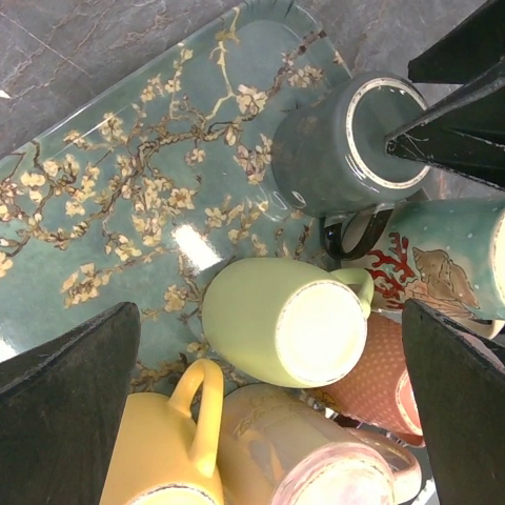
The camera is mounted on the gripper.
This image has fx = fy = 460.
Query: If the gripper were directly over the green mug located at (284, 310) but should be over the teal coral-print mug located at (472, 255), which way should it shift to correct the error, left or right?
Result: right
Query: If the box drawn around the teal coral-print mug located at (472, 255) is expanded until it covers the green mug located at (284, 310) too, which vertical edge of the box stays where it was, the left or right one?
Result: right
